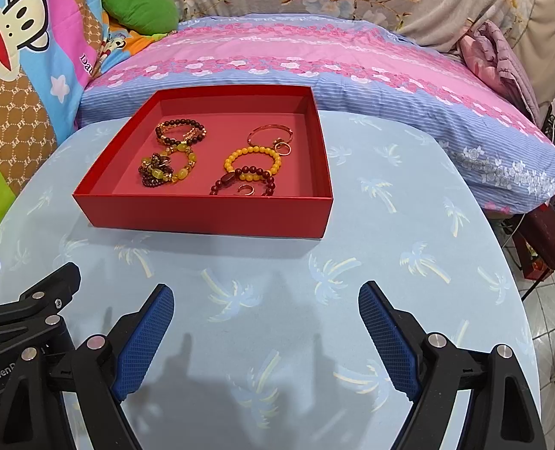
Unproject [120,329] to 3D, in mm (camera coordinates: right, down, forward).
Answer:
(-54, 37, 76)

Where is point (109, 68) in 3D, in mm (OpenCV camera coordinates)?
(-430, -403, 493)

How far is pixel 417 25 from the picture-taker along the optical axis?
2.581ft

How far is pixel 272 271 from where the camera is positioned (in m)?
0.215

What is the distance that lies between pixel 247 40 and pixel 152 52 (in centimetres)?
26.9

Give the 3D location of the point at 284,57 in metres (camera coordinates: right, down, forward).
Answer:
(0.019, -0.370, 0.503)

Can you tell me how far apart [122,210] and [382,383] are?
0.849 feet

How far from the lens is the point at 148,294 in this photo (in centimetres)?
19.6

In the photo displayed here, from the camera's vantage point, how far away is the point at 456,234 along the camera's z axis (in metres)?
0.244

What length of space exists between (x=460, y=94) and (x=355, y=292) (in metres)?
0.633

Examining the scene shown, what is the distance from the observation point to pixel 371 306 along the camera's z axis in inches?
4.02

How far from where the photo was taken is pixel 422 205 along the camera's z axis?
0.268m

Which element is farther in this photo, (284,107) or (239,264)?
(284,107)

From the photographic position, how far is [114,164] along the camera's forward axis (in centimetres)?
26.7

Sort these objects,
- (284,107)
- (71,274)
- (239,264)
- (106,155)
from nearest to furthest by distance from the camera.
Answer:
1. (71,274)
2. (239,264)
3. (106,155)
4. (284,107)

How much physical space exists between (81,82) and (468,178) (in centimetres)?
85.6

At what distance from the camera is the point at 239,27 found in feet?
2.451

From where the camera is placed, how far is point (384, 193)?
277mm

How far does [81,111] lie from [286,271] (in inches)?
21.80

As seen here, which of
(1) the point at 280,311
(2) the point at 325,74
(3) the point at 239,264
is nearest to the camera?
(1) the point at 280,311

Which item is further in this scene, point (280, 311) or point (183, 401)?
point (280, 311)

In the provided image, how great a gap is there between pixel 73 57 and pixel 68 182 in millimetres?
338

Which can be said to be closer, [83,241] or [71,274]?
[71,274]
